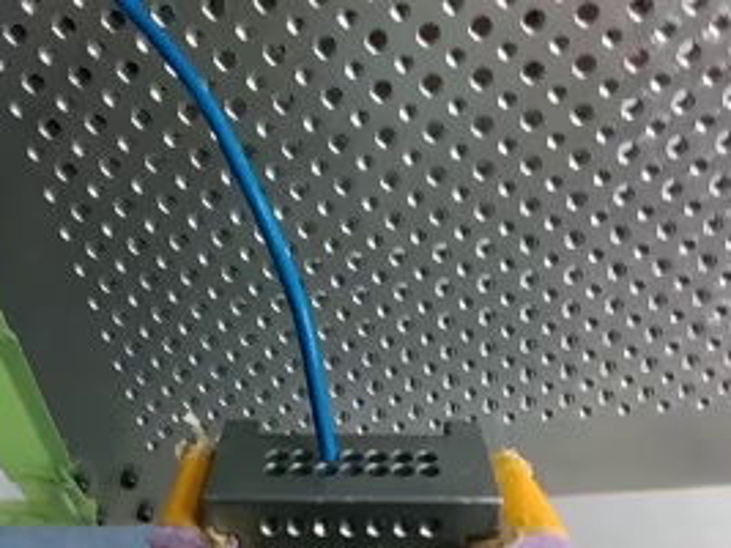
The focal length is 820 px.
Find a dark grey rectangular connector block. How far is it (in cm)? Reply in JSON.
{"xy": [398, 502], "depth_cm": 12.3}
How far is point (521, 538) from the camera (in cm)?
12.6
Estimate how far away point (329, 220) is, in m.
0.372
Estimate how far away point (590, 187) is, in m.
0.359
